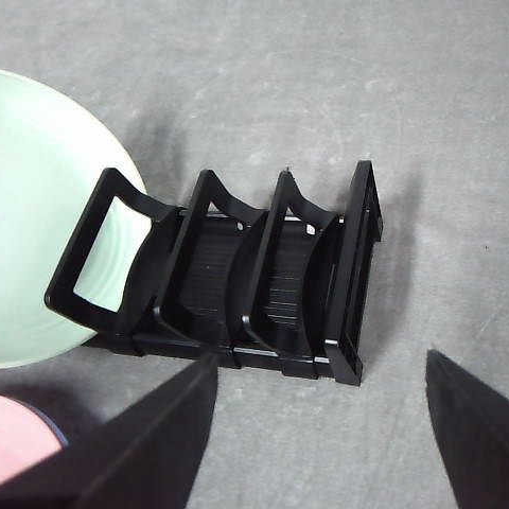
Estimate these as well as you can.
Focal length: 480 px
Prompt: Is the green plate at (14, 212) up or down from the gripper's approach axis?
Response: down

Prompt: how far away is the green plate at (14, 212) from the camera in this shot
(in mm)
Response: about 354 mm

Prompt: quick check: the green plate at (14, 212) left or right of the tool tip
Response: left

